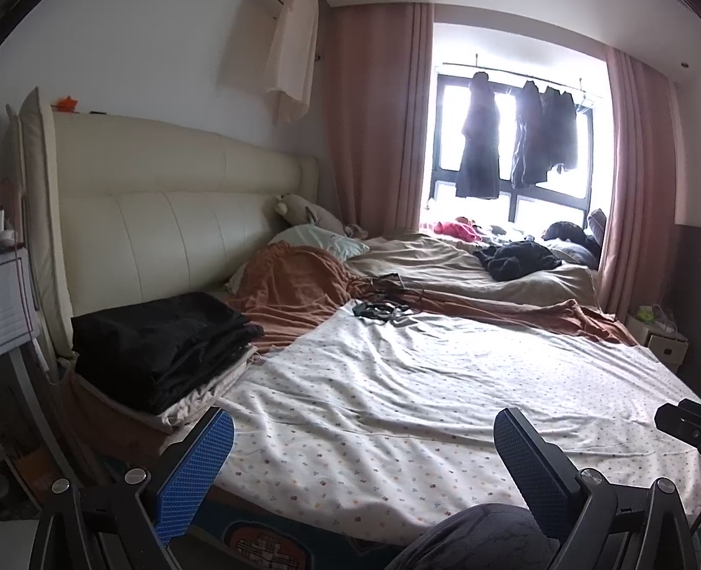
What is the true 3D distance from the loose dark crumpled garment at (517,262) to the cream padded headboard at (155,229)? The distance is about 1.54 meters.
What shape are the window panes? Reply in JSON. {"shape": "rectangular"}
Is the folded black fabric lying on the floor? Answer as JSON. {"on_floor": false, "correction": "The folded black fabric is on the bed, near the headboard."}
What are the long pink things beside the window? They are curtains.
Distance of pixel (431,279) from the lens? Its depth is about 1.34 meters.
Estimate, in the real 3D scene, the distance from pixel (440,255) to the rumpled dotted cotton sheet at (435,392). Estimated: 1.22 meters.
